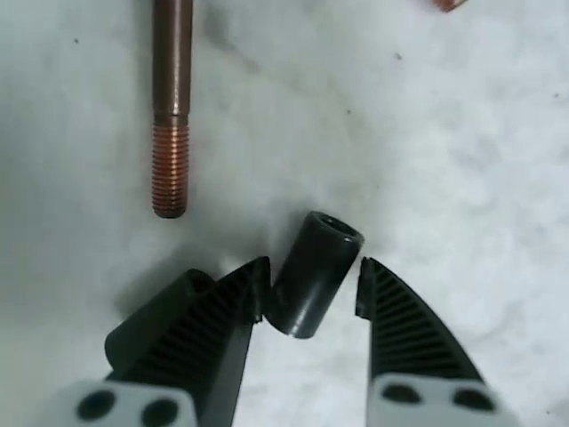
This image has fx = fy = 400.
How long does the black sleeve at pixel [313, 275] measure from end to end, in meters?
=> I make the black sleeve at pixel [313, 275] about 0.036 meters.
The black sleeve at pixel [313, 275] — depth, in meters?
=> 0.108 meters.
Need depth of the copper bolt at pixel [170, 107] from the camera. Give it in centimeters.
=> About 10.0 centimeters from the camera.
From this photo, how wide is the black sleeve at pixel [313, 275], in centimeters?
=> I'd put it at 1.7 centimeters.
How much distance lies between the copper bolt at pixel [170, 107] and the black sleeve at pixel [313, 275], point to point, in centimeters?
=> Around 5.7 centimeters.
